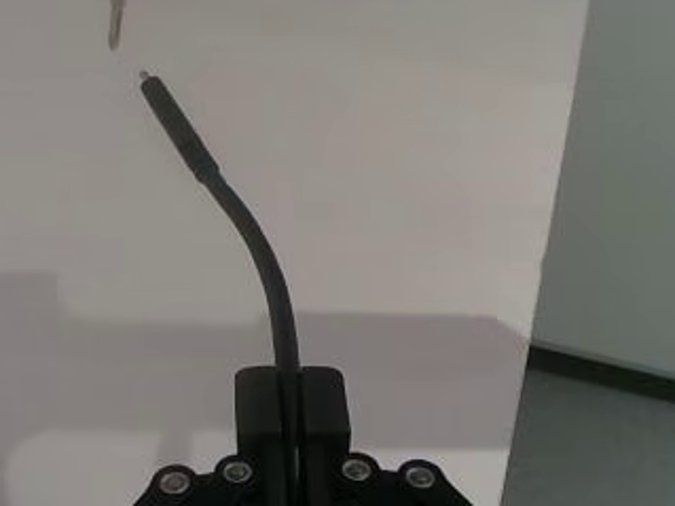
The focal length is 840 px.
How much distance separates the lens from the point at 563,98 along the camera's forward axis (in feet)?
1.58

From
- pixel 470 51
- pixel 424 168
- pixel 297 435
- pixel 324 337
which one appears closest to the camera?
pixel 297 435

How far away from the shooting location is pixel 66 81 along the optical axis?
45.6 centimetres

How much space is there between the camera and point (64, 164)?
40.4cm

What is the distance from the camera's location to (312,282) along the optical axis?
36.1cm

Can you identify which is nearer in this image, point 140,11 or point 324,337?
point 324,337

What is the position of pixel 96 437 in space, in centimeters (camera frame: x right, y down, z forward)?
(-8.9, 6.8, 29.6)

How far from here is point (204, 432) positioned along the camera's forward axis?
0.994 feet

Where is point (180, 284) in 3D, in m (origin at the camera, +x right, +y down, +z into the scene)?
(-0.068, 0.014, 0.354)

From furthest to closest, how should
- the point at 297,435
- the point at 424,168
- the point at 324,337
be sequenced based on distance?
the point at 424,168
the point at 324,337
the point at 297,435

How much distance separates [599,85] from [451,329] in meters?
0.67

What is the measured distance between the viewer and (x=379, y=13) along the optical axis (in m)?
0.54

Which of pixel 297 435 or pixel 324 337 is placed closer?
pixel 297 435

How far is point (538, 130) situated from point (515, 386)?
17.4cm

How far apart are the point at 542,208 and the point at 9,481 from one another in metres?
0.27

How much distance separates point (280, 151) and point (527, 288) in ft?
0.46

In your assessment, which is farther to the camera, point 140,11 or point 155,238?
point 140,11

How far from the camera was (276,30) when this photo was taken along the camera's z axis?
511 millimetres

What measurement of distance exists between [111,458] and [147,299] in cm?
7.8

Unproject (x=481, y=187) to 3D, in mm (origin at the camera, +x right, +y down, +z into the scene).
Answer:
(69, -31, 417)

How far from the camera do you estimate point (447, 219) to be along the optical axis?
39.8 cm

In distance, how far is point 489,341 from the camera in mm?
347

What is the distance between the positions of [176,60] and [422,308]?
223 mm
